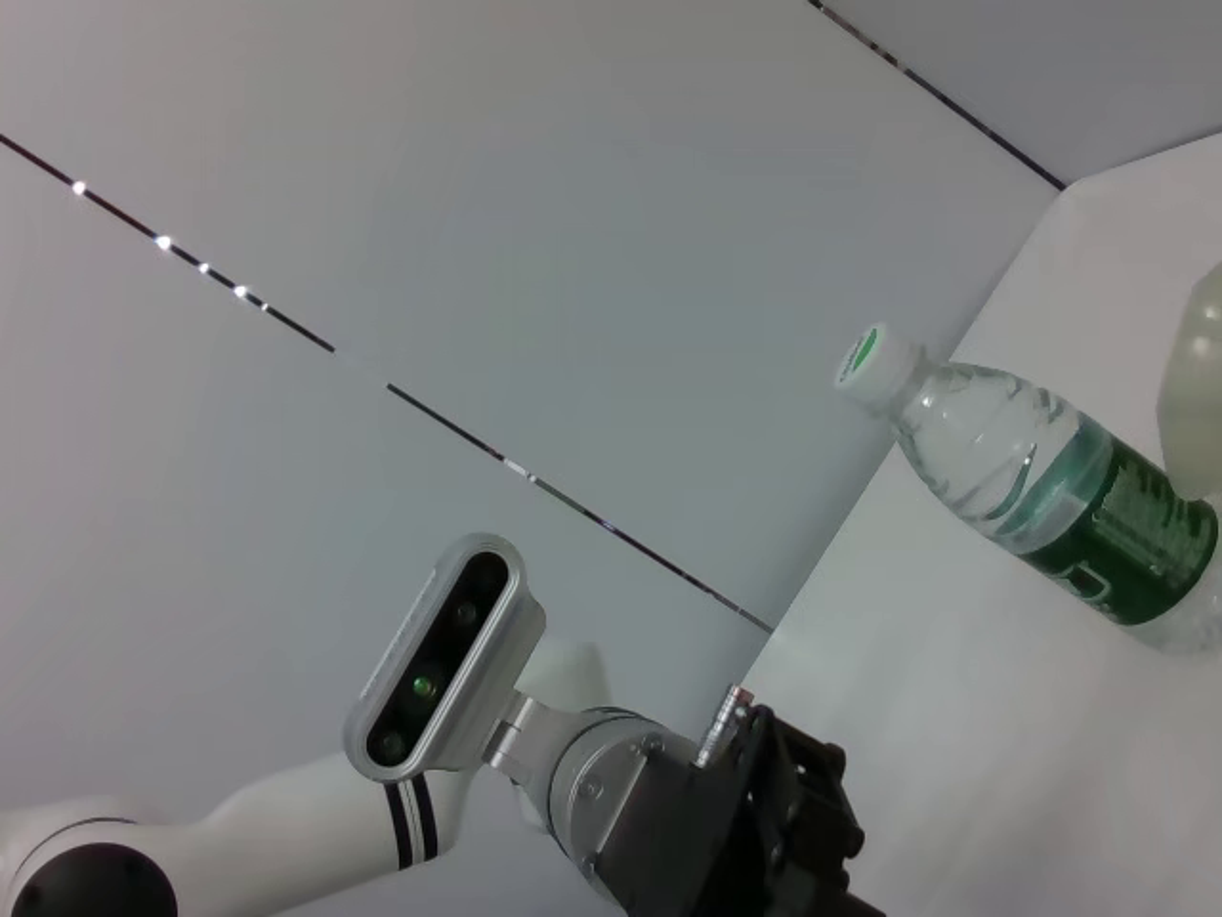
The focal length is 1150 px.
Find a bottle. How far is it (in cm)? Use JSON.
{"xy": [1003, 449], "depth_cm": 43.0}
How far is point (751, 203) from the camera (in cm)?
85.8
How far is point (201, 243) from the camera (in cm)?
81.7
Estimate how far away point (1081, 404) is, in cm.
65.7
